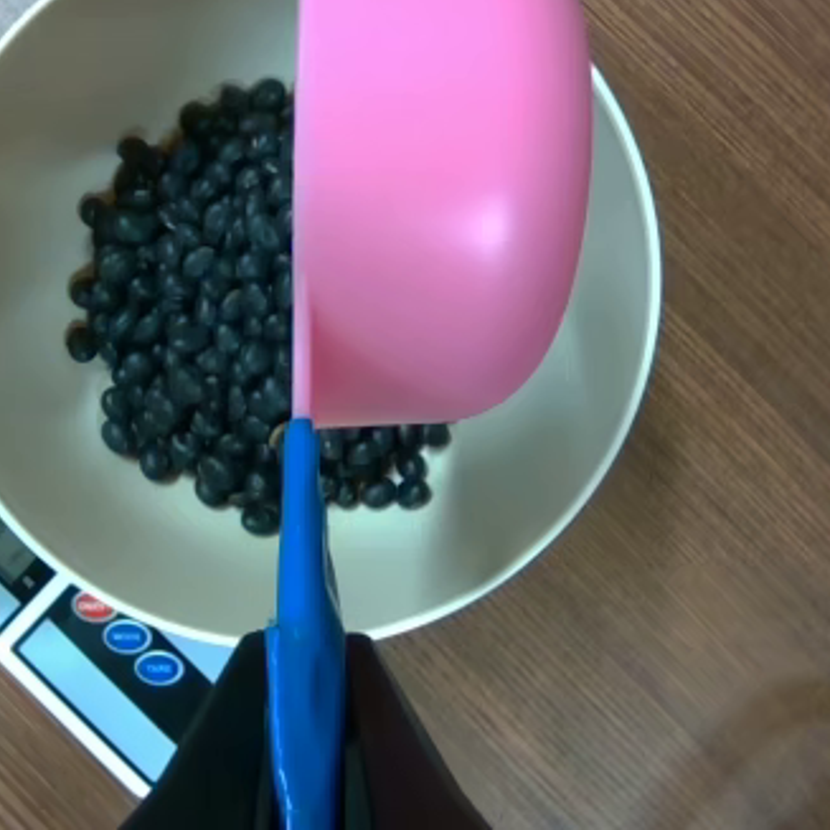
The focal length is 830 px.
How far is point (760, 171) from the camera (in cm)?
28.8
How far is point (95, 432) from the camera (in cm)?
23.2
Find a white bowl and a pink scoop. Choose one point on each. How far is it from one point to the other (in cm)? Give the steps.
White bowl: pixel (171, 21), depth: about 21.3 cm
Pink scoop: pixel (440, 26), depth: about 10.7 cm
Gap in the image plane: about 7.0 cm
Depth gap = 21.3 - 10.7 = 10.6 cm
Straight-line distance = sqrt(gap in the image plane^2 + depth gap^2) = sqrt(7.0^2 + 10.6^2) = 12.7 cm
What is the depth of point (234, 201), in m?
0.230
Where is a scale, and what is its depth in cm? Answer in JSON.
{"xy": [120, 676], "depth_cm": 26.4}
